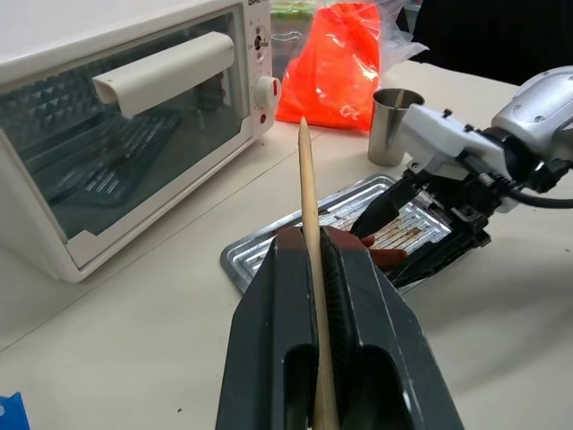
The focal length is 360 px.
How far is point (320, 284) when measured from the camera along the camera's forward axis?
0.271ft

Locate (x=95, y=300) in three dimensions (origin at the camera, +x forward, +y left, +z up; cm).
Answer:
(31.0, 16.7, -7.4)

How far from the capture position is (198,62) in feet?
0.909

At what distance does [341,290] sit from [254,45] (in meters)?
0.377

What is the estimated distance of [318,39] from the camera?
1.708 feet

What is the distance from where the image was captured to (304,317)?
0.063m

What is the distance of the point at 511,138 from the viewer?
0.249m

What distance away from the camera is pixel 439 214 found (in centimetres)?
30.0

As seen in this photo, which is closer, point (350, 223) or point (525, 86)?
point (525, 86)

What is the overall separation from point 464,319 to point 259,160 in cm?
30.6

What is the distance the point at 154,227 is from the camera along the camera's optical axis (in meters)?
0.377

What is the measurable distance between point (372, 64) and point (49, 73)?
0.428 meters

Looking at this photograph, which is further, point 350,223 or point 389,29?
point 389,29

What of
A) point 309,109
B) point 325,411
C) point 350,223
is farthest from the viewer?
point 309,109

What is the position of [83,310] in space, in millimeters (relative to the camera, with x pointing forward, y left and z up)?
(303, 173, -81)

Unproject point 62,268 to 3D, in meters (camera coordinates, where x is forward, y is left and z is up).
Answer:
(0.288, 0.182, -0.042)

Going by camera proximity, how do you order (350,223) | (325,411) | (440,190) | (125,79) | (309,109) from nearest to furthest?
(325,411) → (125,79) → (440,190) → (350,223) → (309,109)

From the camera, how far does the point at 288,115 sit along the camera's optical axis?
0.546 metres

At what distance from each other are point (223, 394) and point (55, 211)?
0.863 feet

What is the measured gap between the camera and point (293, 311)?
63 millimetres

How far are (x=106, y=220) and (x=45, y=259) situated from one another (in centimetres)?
5.8

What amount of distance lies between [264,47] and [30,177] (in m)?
0.283

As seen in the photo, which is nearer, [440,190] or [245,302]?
[245,302]
